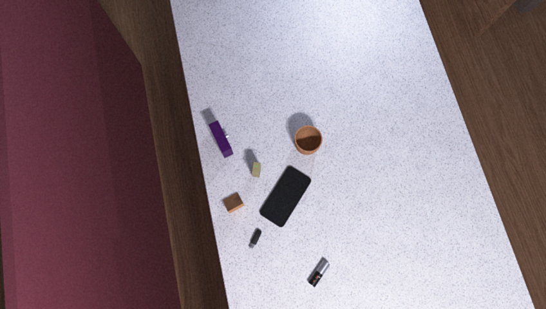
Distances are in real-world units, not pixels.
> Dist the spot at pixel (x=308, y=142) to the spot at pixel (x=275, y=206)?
0.20m
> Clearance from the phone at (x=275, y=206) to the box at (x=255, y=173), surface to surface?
0.05m
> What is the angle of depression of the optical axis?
76°
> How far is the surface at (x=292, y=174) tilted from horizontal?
0°
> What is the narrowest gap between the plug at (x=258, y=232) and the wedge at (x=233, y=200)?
0.07m
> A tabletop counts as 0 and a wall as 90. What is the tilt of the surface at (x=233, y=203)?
52°
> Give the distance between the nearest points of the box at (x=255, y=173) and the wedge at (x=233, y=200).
0.06m
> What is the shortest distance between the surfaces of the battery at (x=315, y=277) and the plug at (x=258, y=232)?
0.16m
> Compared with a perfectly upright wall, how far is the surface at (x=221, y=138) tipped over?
90°
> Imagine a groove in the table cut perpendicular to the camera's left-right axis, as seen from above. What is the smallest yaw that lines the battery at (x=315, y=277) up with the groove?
33°
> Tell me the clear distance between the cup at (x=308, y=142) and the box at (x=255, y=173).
0.11m
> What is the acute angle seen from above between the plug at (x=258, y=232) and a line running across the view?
64°
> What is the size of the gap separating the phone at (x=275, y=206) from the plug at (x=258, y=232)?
0.03m
